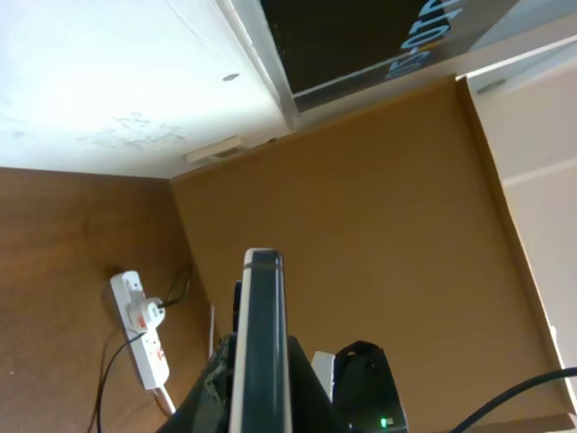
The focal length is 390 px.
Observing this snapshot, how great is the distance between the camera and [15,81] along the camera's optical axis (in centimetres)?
30.0

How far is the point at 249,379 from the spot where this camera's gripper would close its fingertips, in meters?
0.028

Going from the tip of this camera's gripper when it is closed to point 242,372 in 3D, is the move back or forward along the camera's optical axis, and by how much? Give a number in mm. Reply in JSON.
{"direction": "back", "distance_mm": 26}

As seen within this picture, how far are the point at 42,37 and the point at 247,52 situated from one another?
202 millimetres

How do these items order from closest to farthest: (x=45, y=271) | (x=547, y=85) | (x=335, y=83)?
1. (x=45, y=271)
2. (x=335, y=83)
3. (x=547, y=85)

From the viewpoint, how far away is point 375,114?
39.00 inches

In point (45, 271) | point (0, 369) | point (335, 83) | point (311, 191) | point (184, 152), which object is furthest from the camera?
point (311, 191)

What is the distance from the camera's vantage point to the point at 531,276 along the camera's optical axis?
93.4 centimetres

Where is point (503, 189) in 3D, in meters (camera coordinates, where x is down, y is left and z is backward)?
(-0.063, -0.502, -0.942)

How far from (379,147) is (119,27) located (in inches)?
31.22

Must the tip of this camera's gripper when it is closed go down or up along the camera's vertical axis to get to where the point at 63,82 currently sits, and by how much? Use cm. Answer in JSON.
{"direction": "up", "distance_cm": 15.1}

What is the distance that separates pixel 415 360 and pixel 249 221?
54.9 centimetres

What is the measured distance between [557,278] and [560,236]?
214mm

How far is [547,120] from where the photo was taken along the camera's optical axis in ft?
6.487

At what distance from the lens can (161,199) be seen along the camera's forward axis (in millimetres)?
967

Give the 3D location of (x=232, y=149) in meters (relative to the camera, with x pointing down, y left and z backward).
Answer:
(-0.142, 0.121, -0.830)

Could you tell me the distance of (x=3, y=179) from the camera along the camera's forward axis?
19.27 inches

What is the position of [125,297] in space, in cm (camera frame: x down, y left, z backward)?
(13.9, 27.9, -65.0)

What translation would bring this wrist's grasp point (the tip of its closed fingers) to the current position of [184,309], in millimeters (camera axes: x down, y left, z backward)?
(184, 238, -807)

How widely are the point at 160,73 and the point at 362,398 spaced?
13.31 inches

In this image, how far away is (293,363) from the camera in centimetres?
7.6

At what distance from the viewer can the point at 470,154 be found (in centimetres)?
97.3

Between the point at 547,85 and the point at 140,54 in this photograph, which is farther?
the point at 547,85

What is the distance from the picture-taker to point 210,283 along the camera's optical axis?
1.063 meters

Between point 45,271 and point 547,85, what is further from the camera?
point 547,85

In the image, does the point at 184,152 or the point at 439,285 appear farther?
the point at 439,285

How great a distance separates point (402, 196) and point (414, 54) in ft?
1.079
